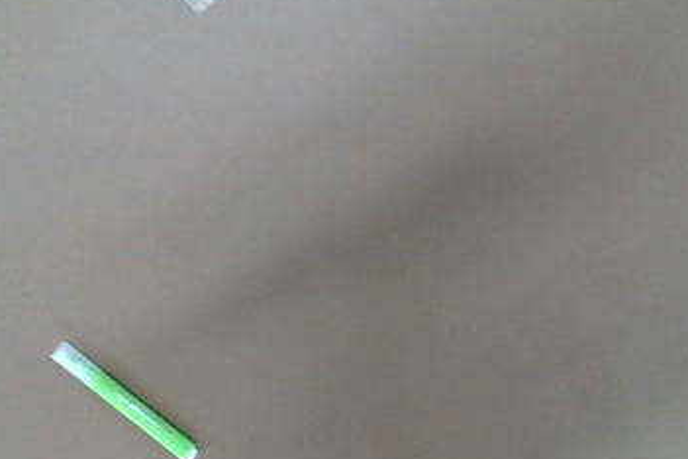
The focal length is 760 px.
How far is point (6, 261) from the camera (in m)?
0.543
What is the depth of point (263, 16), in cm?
48.3
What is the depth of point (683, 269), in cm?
53.9
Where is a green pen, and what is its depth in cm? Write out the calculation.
Position in the image: (128, 401)
Endpoints: (57, 347), (195, 457)
Size in pixels = √((195 - 57)² + (457 - 347)²) = 176 px
Actual size ≈ 13.4 cm
Depth = focal length × actual size / size in pixels = 760 × 13.4 / 176 = 57.9 cm
